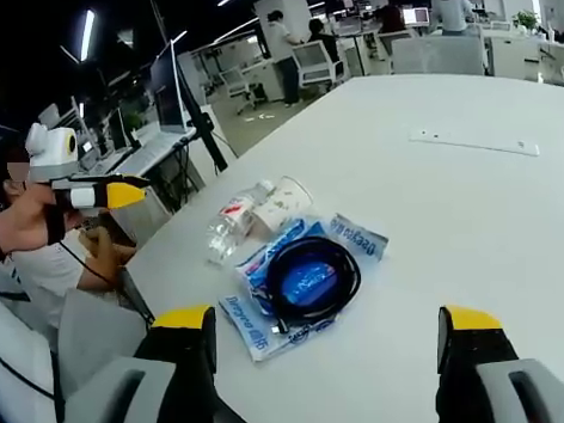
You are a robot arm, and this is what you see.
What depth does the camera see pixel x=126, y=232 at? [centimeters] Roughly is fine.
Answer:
About 165cm.
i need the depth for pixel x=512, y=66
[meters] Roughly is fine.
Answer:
About 1.53m.
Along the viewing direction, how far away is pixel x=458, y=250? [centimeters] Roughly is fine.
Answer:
About 26cm.
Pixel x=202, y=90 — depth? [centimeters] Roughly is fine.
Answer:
About 471cm.
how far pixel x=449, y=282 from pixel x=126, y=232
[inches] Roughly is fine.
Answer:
About 78in.
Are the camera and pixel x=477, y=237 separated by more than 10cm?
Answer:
Yep.
